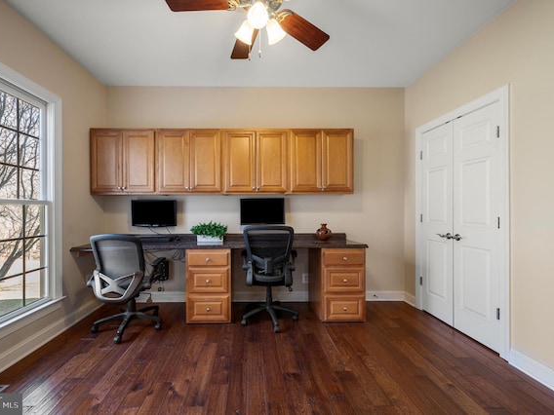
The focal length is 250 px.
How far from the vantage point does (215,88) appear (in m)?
3.37

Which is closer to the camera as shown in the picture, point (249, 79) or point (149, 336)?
point (149, 336)

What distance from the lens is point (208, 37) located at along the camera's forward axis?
239 centimetres

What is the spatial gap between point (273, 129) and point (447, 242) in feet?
7.65

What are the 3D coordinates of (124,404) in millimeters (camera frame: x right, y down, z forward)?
(-976, 1259, 1581)

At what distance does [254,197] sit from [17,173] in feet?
7.69

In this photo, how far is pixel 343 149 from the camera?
3168 mm

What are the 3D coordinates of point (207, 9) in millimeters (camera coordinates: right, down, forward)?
(-471, -1335, 1688)

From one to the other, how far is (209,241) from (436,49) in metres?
3.20

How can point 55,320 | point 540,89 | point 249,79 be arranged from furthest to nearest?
point 249,79, point 55,320, point 540,89

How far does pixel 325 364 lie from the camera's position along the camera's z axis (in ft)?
6.74

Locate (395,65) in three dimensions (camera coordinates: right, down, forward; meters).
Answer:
(1.37, -1.65, 3.00)

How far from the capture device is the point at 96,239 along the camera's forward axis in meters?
2.30

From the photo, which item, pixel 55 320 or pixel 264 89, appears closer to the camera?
pixel 55 320

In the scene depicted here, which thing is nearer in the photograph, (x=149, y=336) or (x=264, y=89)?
(x=149, y=336)

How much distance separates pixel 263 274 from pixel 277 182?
1.12m

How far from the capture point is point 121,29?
2.26 meters

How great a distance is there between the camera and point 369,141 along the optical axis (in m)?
3.53

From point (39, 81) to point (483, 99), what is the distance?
4072 mm

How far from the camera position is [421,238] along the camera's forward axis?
3209 millimetres

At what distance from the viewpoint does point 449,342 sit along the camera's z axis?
2466 millimetres

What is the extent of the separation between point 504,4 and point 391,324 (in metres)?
3.06

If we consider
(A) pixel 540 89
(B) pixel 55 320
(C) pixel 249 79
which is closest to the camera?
(A) pixel 540 89
